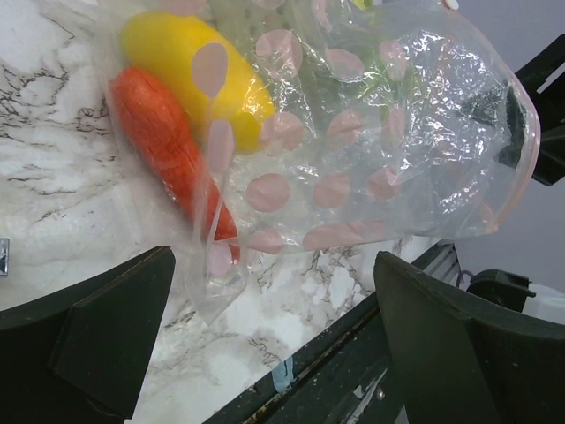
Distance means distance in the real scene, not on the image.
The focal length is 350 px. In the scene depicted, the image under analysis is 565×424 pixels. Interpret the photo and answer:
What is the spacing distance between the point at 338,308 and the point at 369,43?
0.863 ft

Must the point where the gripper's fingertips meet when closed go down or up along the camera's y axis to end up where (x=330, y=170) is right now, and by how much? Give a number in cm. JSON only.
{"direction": "up", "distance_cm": 4.6}

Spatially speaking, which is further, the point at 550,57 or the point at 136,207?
the point at 550,57

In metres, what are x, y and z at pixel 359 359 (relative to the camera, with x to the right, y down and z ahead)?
(0.084, 0.160, 0.385)

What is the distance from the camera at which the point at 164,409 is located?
20.2cm

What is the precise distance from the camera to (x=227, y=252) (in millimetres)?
223

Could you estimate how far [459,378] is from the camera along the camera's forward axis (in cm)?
7.6

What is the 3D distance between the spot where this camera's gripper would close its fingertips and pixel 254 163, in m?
0.061

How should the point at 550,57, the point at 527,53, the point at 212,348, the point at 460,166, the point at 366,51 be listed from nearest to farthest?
1. the point at 366,51
2. the point at 212,348
3. the point at 460,166
4. the point at 550,57
5. the point at 527,53

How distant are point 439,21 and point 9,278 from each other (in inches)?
12.17

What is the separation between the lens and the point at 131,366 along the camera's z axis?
0.111 metres

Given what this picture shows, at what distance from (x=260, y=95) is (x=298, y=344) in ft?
0.739

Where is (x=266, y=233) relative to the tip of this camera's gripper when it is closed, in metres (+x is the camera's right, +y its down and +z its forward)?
(-0.005, -0.008, 0.071)

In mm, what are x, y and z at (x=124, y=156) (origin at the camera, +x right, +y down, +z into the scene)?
(-97, -36, 208)

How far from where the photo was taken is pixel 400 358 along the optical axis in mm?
113

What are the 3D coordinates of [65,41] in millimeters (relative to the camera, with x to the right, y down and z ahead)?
(-128, -102, 200)

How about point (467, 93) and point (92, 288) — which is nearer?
point (92, 288)

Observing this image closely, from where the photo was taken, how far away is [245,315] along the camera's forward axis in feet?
0.877

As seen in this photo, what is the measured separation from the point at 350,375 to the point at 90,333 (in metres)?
0.331

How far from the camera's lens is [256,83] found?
0.539 ft

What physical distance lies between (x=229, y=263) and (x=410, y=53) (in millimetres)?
177

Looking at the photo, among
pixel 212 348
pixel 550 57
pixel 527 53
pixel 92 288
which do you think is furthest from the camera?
pixel 527 53

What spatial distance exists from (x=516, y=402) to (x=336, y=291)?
0.320 m

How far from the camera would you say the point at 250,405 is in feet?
0.848

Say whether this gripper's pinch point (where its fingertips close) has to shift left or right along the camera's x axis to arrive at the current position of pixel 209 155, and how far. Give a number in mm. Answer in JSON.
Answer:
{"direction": "left", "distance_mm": 31}

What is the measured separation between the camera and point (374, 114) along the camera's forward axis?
0.201m

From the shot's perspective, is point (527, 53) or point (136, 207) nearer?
point (136, 207)
